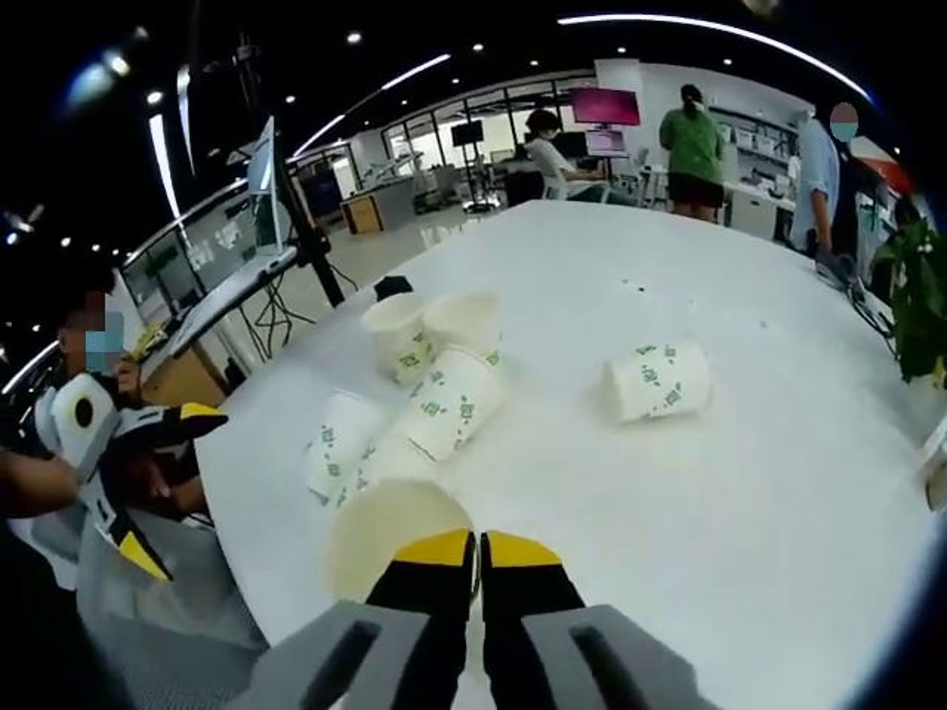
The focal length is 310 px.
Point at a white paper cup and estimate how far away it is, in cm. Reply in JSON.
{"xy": [459, 395], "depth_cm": 23.5}
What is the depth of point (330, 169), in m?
4.664
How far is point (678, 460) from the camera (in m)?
0.209
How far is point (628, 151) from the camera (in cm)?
195.1
